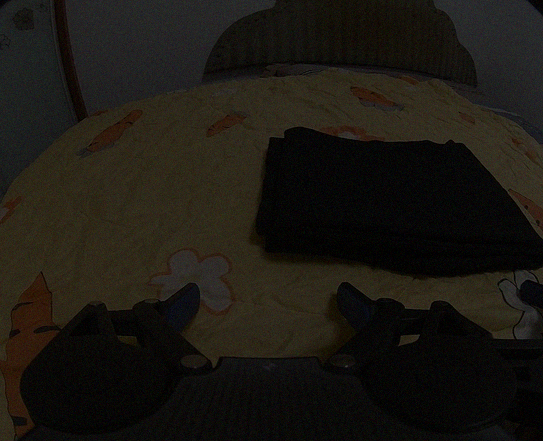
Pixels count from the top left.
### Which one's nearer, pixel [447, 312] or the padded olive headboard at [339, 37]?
pixel [447, 312]

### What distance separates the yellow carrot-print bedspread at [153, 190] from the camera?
10.1 inches

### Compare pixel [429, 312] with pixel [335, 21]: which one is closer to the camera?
pixel [429, 312]

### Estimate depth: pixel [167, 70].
42.0 inches

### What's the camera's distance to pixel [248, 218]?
8.6 inches

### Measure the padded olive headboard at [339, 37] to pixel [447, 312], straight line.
58.8 inches

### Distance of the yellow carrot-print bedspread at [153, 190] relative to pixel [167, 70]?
46.9 inches

